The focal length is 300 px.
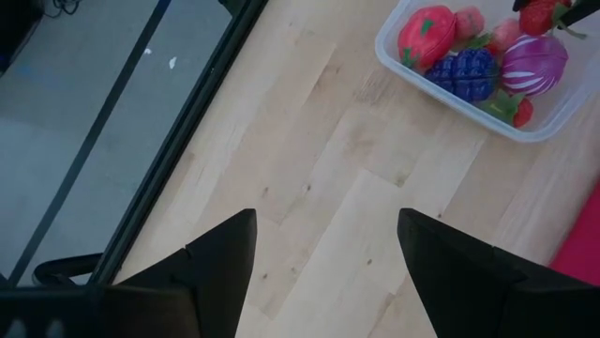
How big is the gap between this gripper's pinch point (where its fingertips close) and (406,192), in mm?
228

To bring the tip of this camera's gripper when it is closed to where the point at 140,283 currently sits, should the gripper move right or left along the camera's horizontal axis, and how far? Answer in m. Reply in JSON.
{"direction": "left", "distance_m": 0.042}

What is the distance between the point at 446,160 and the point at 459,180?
24mm

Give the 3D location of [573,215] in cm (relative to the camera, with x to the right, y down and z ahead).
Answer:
(24.8, 4.0, 27.5)

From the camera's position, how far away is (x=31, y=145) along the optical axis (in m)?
1.662

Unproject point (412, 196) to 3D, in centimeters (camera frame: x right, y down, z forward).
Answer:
(11.4, 2.5, 31.3)

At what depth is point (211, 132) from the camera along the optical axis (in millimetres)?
383

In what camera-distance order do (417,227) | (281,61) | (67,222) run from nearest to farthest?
(417,227), (281,61), (67,222)

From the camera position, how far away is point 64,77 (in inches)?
65.28

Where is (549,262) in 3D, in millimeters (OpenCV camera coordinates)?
(227, 83, 275)

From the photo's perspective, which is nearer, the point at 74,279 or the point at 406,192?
the point at 406,192

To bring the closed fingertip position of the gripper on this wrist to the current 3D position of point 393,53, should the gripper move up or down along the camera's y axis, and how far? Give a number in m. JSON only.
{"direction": "up", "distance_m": 0.135}

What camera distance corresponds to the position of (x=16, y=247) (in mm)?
1595

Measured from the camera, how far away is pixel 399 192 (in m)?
0.317

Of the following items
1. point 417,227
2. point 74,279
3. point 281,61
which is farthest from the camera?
point 74,279

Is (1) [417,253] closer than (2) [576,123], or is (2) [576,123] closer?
(1) [417,253]

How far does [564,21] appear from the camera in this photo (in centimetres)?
22.2

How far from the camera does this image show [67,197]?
5.078 feet

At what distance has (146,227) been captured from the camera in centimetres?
39.1

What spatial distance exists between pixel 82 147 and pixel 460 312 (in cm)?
190.9

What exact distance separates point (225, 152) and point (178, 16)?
144.1 centimetres

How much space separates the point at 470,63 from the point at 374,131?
109 millimetres

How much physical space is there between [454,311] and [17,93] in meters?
2.422

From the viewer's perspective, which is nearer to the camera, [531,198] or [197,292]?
[197,292]

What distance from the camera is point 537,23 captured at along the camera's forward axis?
22.8cm

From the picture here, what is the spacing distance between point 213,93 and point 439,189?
11.30 inches

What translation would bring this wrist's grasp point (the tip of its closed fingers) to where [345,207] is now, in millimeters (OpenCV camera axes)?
(37, 20, 220)
